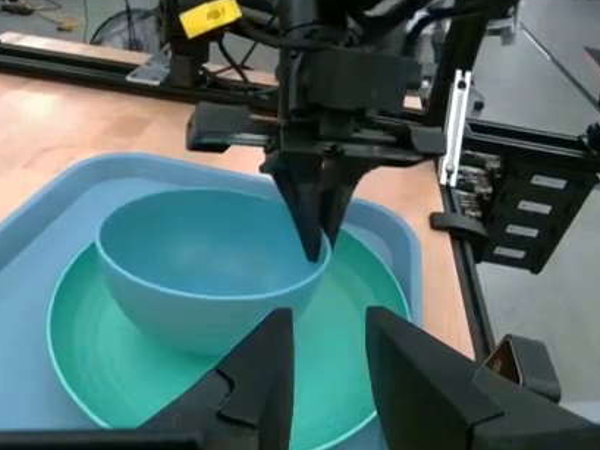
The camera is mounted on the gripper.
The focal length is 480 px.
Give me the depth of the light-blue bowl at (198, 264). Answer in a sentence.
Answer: Looking through the camera, the light-blue bowl at (198, 264) is about 15 inches away.
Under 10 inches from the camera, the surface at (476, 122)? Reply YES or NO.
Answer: NO
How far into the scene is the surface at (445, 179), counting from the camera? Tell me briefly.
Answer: The depth of the surface at (445, 179) is 23 inches.
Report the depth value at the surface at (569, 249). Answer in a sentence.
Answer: The photo places the surface at (569, 249) at a depth of 80 inches.
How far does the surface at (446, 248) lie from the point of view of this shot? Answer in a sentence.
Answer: In camera coordinates, the surface at (446, 248) has a depth of 19 inches.
